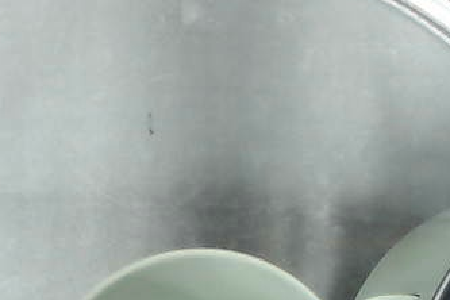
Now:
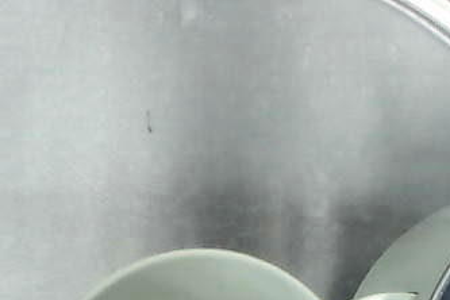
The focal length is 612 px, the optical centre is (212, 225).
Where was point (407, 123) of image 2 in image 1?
[408, 125]
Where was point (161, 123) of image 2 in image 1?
[162, 125]
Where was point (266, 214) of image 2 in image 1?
[267, 215]
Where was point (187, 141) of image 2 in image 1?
[188, 142]
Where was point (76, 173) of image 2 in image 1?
[77, 175]
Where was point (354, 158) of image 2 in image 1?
[355, 160]
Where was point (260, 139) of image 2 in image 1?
[261, 141]
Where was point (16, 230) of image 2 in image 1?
[17, 231]
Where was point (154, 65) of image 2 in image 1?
[156, 67]
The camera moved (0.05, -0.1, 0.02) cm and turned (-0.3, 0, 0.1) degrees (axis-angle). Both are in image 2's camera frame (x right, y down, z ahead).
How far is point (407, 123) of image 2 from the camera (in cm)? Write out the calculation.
Same point in image 1: (408, 125)
Lens distortion: small
Without the rotation = (408, 125) rotated by (0.3, 0, -0.1) degrees = (408, 121)
Disparity in y = 121 - 123 = -2 px, too small to triangulate
Depth by eye: about 42.9 cm
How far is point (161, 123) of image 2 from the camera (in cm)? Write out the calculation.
Same point in image 1: (162, 125)
Lens distortion: small
Without the rotation = (162, 125) rotated by (0.3, 0, -0.1) degrees = (162, 122)
Disparity in x = 162 - 161 = 1 px, too small to triangulate
Depth by eye: about 42.3 cm
